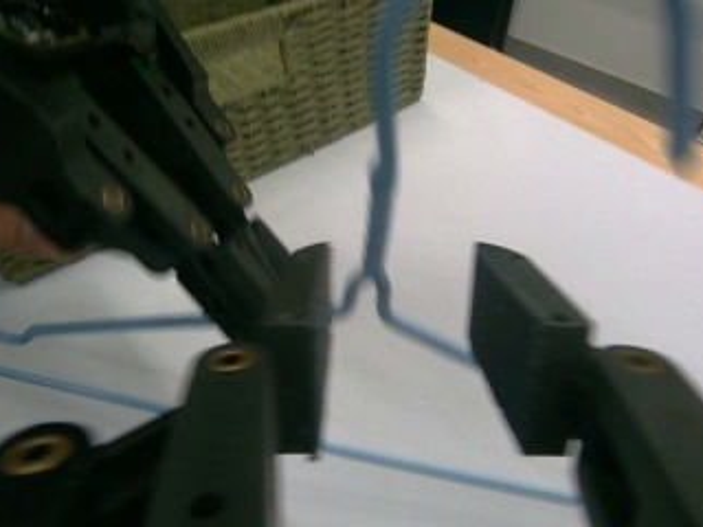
### Point to the basket, then give the depth in centimetres. If something is missing from the image, reply "none".
(332, 75), 37.7 centimetres

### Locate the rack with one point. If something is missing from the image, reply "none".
none

### Can you estimate how far the point at (442, 284) is from the point at (611, 194)? Use centimetres. Digits only.
17.0

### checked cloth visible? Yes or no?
No.

